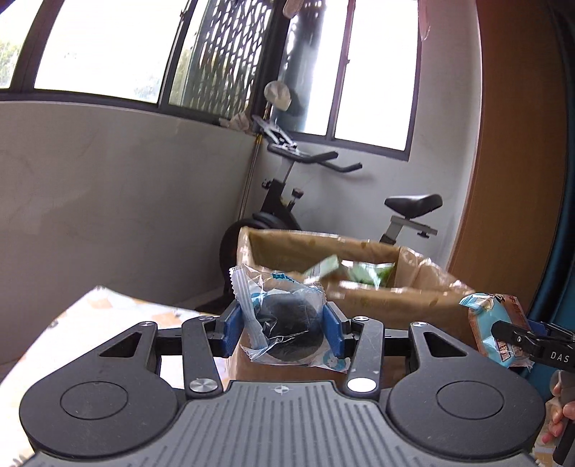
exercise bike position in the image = [405, 211]
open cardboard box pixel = [413, 298]
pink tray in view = 0
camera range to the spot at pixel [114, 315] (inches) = 16
